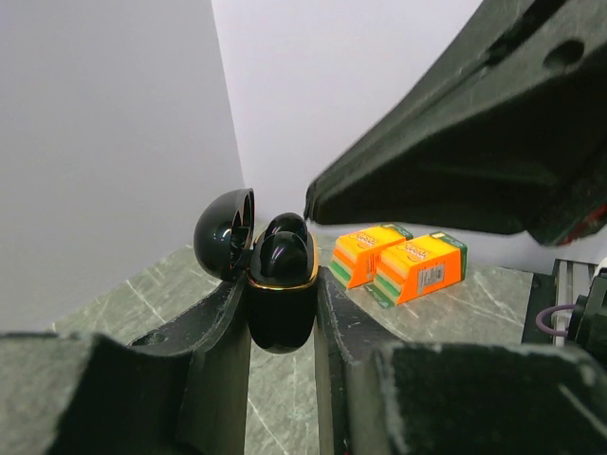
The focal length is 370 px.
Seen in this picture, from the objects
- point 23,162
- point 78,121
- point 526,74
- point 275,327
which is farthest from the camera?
point 78,121

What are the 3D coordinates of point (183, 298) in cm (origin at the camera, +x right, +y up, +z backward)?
(-22.0, -12.6, -68.6)

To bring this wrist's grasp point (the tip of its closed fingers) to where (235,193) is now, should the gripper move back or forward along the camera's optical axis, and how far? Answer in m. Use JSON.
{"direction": "back", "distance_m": 0.019}

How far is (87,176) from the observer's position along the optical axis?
666 mm

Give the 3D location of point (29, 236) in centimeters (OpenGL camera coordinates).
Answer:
(-45.1, -1.1, -60.8)

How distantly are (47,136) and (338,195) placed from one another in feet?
2.165

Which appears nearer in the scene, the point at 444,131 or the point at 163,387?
the point at 163,387

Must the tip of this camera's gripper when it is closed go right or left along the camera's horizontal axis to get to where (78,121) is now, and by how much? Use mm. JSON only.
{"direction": "left", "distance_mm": 380}

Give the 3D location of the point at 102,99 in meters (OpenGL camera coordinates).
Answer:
(-0.357, 0.235, -0.659)

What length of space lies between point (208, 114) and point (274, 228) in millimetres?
796

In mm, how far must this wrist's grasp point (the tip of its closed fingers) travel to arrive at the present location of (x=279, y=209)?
818

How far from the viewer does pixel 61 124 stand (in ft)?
2.008

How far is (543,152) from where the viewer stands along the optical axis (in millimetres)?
111

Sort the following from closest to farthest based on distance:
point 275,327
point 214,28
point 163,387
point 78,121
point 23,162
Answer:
point 163,387 → point 275,327 → point 23,162 → point 78,121 → point 214,28

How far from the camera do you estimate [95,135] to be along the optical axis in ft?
2.171

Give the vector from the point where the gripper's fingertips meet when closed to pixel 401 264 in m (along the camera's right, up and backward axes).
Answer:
(0.164, -0.038, -0.440)

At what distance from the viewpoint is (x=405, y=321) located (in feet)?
1.842

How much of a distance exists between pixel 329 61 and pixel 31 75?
1.643ft

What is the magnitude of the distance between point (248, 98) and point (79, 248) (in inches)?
18.96

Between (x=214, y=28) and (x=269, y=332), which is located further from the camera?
(x=214, y=28)

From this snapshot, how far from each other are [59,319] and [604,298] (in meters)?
0.803

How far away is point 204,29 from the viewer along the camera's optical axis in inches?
31.50

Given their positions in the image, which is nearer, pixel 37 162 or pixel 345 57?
pixel 37 162

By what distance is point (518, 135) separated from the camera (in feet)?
0.348

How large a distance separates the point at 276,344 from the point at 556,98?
4.17 inches

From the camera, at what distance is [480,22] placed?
109 mm

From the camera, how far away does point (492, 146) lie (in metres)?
0.109
